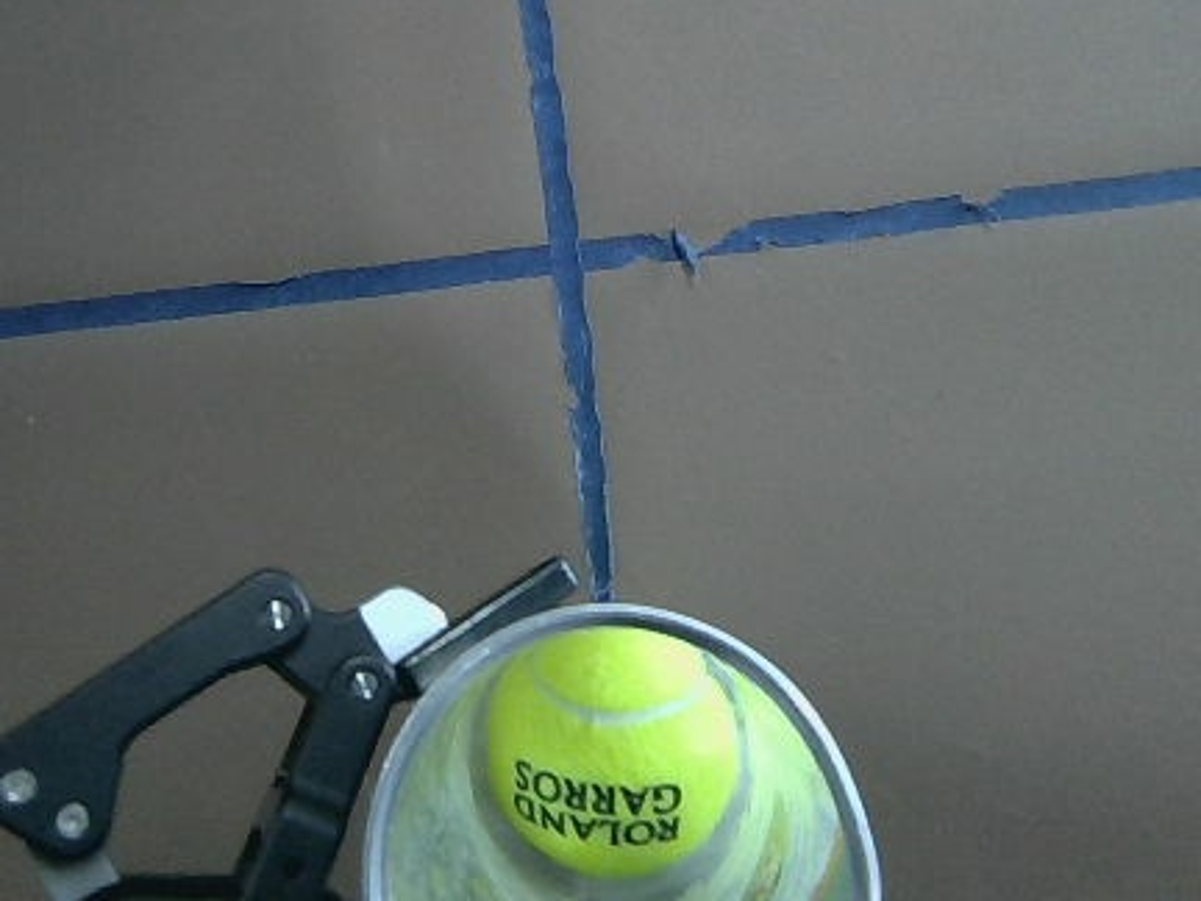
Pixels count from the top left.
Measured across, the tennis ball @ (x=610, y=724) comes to 4.1 centimeters.
